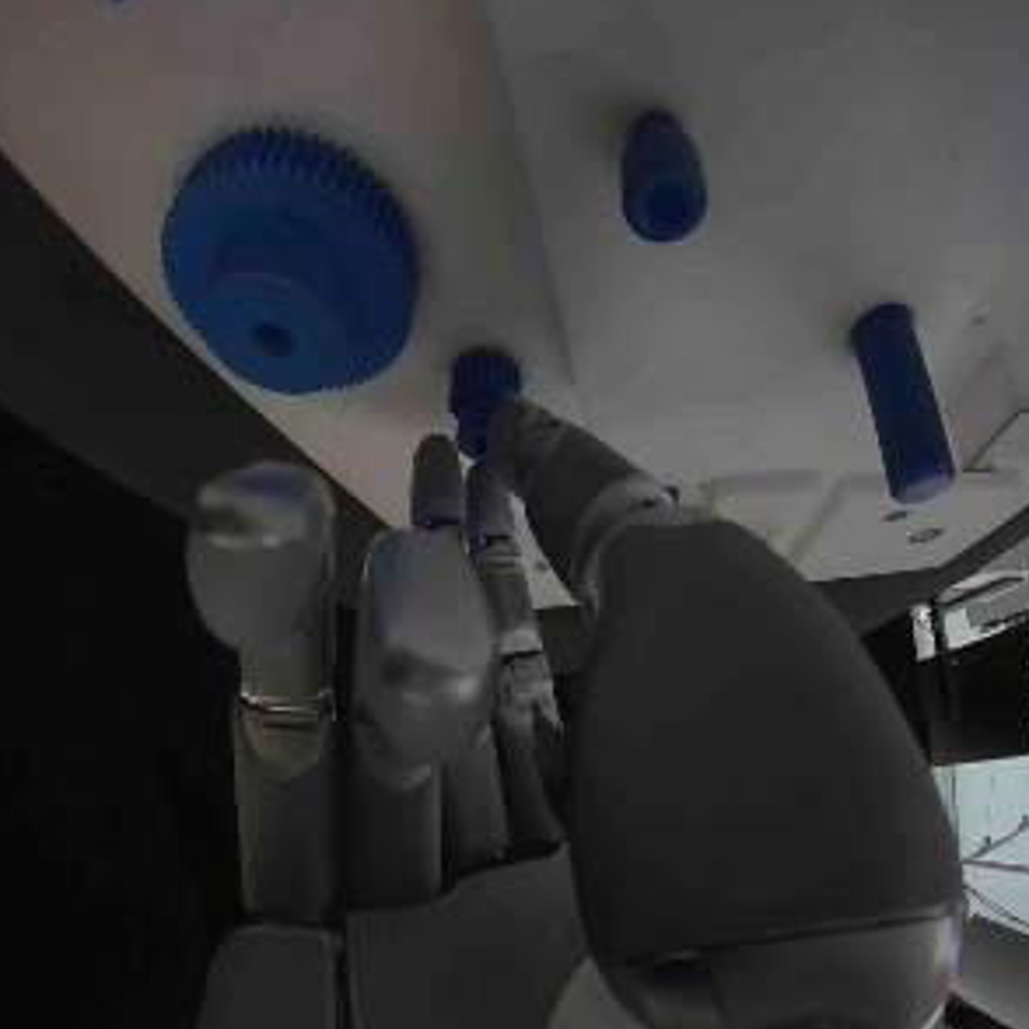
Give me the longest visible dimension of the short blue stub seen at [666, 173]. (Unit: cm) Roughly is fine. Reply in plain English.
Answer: From one end to the other, the short blue stub seen at [666, 173] is roughly 2 cm.
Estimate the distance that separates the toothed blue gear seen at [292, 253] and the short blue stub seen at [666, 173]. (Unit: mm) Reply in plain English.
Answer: The toothed blue gear seen at [292, 253] and the short blue stub seen at [666, 173] are 69 mm apart.
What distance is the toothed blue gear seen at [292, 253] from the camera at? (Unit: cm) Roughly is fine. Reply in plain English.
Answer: The toothed blue gear seen at [292, 253] appears at a camera distance of 7 cm.
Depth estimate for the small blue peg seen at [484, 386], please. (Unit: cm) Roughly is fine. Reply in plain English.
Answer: The small blue peg seen at [484, 386] is at a depth of 12 cm.
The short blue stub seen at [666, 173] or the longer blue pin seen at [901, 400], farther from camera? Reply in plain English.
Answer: When the short blue stub seen at [666, 173] and the longer blue pin seen at [901, 400] are compared by camera distance, the farther is the longer blue pin.
